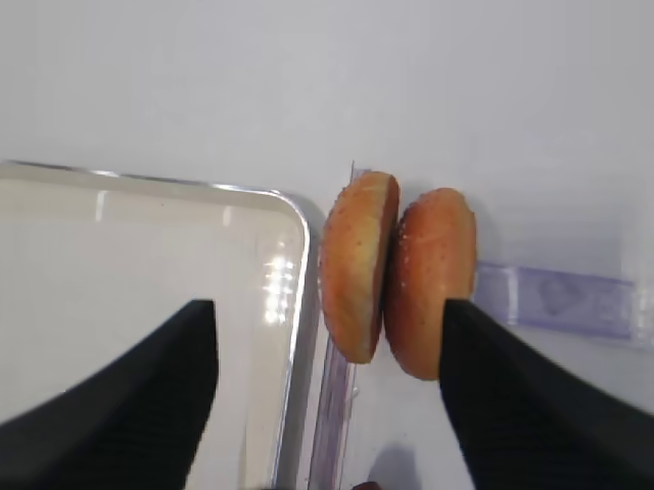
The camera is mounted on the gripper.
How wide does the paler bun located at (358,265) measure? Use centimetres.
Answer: Approximately 2.8 centimetres.
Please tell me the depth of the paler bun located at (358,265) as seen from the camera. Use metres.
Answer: Around 0.197 metres.
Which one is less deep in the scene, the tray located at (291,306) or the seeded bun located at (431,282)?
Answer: Pretty sure it's the seeded bun.
